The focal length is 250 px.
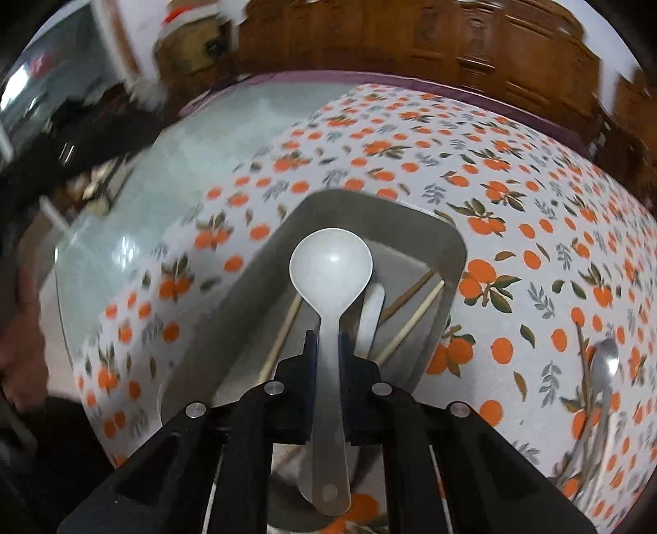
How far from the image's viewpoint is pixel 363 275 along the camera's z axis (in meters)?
0.150

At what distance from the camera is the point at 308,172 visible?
0.291 meters

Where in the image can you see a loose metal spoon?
[606, 362]

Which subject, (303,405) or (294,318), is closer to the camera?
(303,405)

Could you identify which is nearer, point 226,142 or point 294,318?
point 294,318

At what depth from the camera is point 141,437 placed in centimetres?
14.6

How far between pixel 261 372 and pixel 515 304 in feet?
0.692

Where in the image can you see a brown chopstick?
[583,349]

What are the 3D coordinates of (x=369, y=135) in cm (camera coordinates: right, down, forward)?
(6.2, -20.7, 32.5)

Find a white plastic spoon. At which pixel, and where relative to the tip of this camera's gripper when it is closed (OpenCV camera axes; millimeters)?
(331,263), offset (2, -45, 30)

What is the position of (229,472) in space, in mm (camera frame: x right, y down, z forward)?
(-23, 46, 43)

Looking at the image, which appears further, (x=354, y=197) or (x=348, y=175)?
(x=348, y=175)

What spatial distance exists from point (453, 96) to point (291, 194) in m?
0.869

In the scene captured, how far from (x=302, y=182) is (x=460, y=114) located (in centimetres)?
35.1

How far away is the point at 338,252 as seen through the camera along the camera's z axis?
16.1 centimetres

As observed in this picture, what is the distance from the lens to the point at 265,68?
118.0cm

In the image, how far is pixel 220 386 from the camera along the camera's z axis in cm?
16.7

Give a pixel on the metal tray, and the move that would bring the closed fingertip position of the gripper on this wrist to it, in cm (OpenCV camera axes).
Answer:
[370, 210], offset (3.2, -8.8, 5.8)

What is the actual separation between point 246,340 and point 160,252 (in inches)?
7.11

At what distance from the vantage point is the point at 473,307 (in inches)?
6.87

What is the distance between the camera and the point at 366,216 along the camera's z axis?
0.638 feet
